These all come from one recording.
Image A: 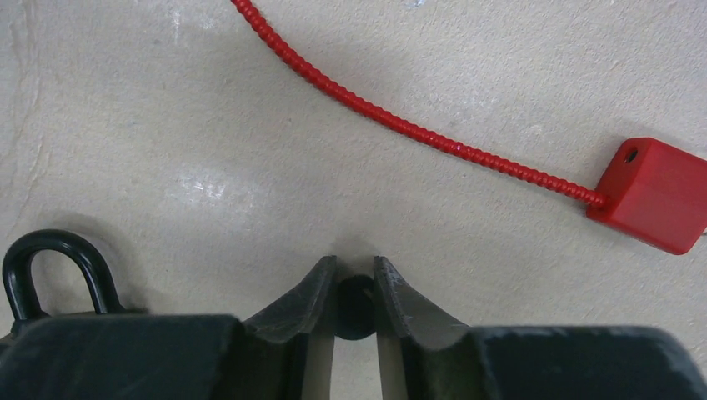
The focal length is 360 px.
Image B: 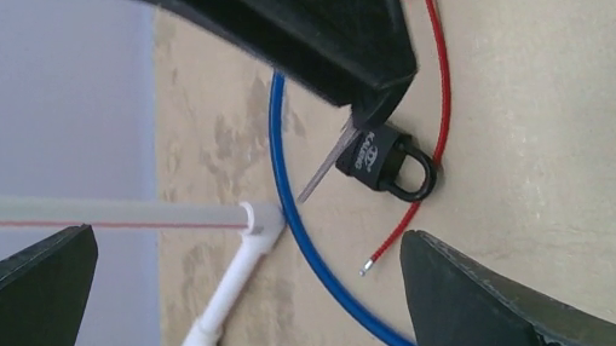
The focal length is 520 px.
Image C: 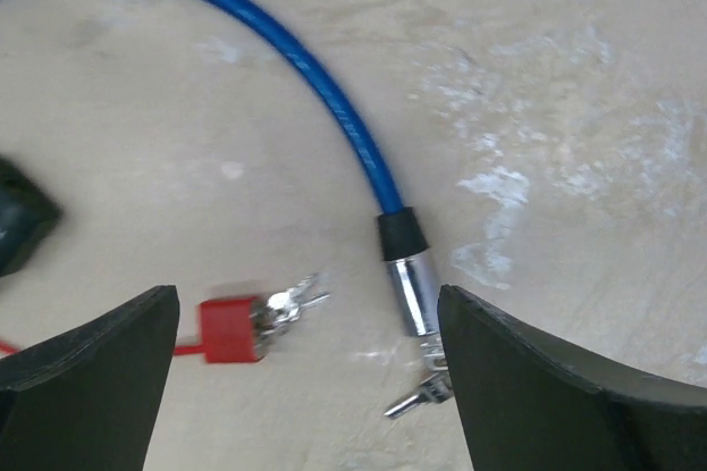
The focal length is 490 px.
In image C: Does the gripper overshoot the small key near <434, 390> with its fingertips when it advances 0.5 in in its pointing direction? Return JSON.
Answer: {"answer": false}
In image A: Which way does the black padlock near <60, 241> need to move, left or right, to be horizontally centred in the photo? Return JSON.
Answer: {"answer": "right"}
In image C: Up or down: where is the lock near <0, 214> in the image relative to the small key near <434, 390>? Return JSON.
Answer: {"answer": "up"}
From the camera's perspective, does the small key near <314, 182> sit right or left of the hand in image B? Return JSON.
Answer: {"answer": "right"}
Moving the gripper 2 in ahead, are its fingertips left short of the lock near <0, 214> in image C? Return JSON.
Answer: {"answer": true}
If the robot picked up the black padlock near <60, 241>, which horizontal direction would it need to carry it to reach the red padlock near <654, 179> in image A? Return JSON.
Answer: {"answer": "right"}
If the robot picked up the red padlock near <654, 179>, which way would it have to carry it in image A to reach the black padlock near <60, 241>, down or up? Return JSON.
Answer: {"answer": "down"}
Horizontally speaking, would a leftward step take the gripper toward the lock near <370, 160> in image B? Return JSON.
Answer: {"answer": false}
